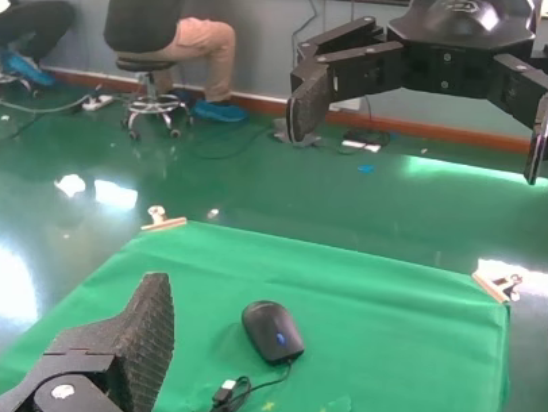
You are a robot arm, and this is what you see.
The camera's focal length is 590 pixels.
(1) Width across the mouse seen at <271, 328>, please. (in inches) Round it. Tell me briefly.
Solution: The real width of the mouse seen at <271, 328> is roughly 2in.
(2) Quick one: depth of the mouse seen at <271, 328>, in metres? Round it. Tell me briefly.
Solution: The camera sees the mouse seen at <271, 328> at a depth of 0.73m.
